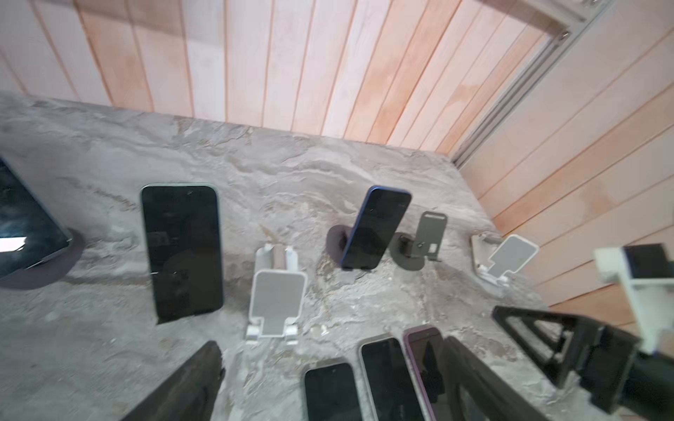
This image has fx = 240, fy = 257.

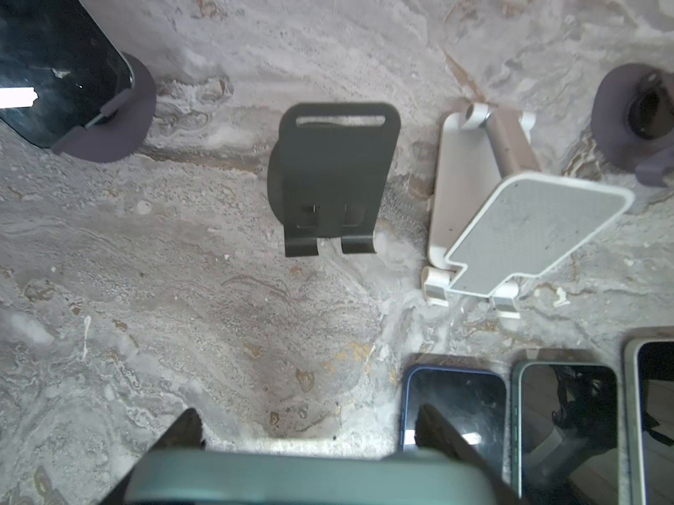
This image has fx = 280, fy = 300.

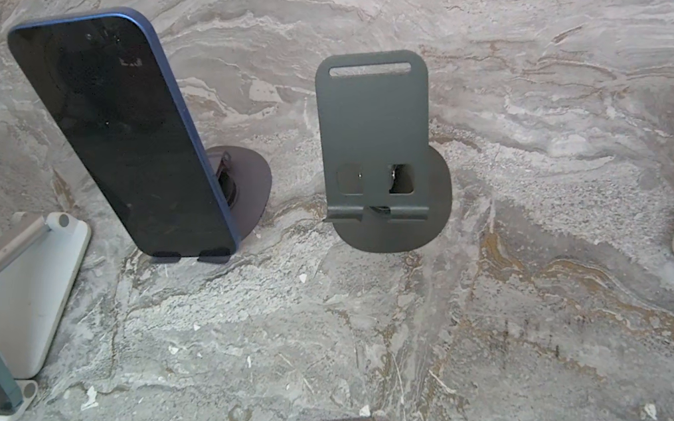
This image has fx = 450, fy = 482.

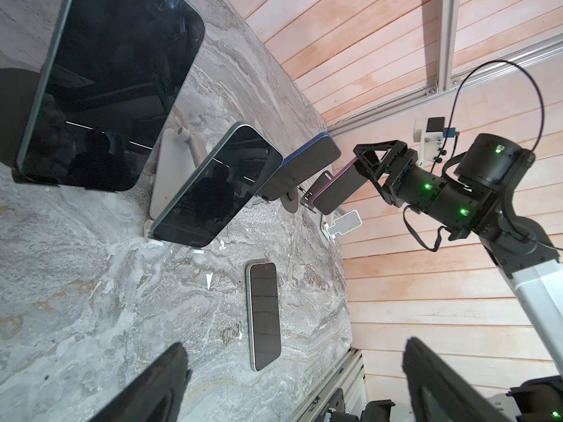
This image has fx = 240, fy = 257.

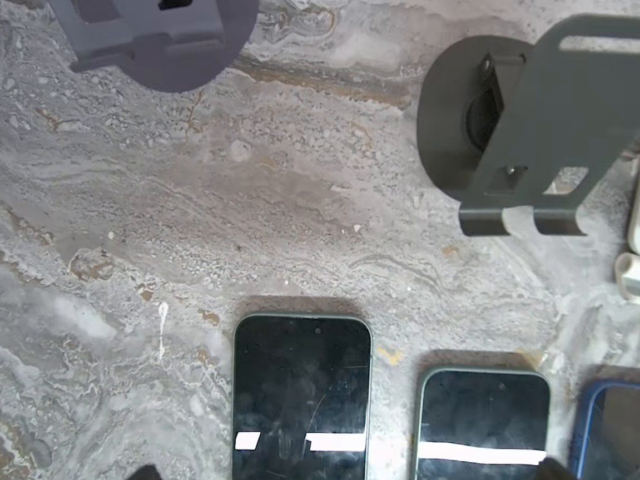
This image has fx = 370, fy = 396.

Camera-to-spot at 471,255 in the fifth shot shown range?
~19.8cm
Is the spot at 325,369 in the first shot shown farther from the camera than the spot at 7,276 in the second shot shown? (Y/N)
Y
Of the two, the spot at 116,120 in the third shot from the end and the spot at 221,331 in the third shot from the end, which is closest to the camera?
The spot at 116,120 in the third shot from the end
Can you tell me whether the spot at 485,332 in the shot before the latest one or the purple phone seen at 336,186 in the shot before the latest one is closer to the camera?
The purple phone seen at 336,186 in the shot before the latest one
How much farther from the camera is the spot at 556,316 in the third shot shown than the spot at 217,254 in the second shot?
4.4cm
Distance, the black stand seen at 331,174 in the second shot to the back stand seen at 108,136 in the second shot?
~18.0cm
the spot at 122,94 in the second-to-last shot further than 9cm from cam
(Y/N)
Y
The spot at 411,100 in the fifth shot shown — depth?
~19.9cm
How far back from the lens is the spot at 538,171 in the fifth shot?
~15.2cm
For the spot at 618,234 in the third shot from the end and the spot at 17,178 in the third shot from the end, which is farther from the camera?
The spot at 17,178 in the third shot from the end
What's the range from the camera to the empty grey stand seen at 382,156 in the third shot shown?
~24.0cm
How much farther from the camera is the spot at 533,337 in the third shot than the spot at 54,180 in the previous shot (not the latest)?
6.6cm
